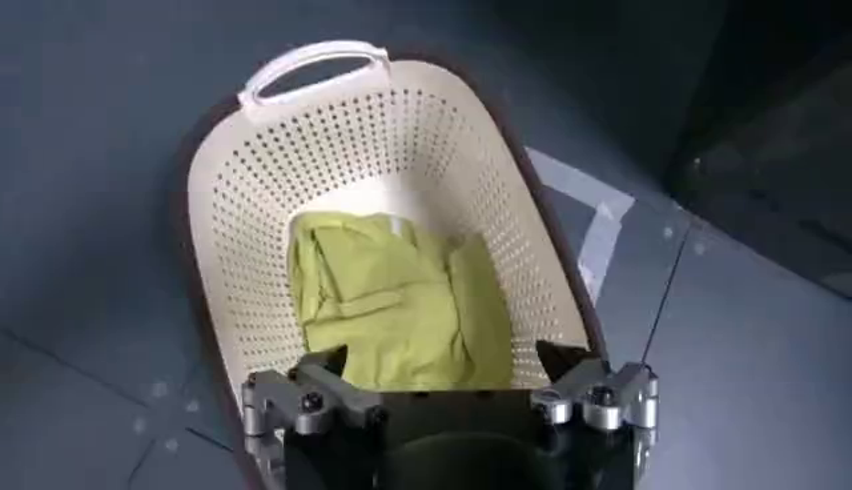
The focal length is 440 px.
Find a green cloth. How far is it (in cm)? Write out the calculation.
Pixel: (393, 300)
Opposite edges: (293, 300), (505, 300)
Size in pixels = 505 − 293 = 212 px
Actual size ≈ 26.8 cm
Depth = focal length × actual size / size in pixels = 440 × 26.8 / 212 = 55.6 cm
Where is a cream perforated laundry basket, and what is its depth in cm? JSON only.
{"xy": [388, 148], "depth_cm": 56.0}
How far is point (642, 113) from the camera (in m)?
0.676
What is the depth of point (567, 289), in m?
0.371
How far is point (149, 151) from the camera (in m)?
0.626
